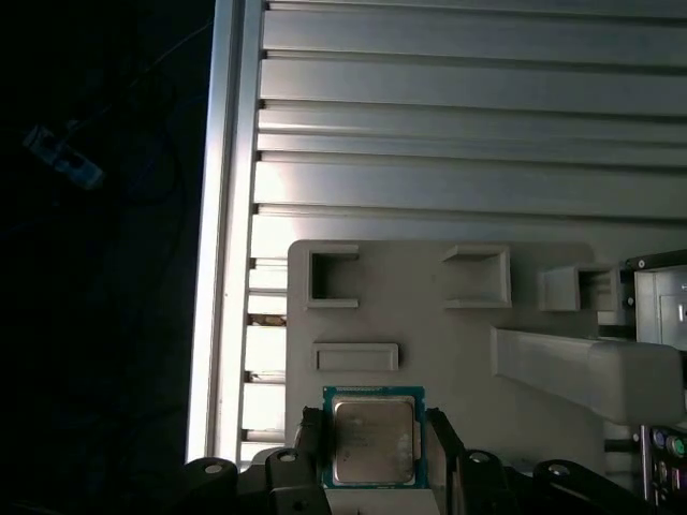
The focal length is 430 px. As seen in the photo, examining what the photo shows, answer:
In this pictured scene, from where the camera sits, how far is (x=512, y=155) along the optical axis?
31.5 centimetres

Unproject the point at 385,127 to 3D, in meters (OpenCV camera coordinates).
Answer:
(0.031, -0.101, 0.315)

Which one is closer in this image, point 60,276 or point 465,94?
point 465,94

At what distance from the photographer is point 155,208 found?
1150 millimetres

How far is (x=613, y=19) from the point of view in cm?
32.6

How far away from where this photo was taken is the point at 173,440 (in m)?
1.093

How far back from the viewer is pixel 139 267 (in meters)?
1.132

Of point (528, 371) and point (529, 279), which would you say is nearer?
point (528, 371)

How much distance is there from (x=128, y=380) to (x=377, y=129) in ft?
3.491

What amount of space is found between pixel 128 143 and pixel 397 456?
49.17 inches

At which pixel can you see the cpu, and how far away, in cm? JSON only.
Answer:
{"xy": [373, 438], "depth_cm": 15.1}

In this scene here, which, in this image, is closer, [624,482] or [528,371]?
[528,371]

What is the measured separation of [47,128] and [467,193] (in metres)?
1.280

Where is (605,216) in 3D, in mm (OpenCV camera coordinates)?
(194, -35, 311)

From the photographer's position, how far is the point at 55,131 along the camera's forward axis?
3.813 feet

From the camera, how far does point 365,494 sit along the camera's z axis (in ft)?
0.924

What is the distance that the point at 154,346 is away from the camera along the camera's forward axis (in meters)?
1.115

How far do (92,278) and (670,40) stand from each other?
1.238 metres
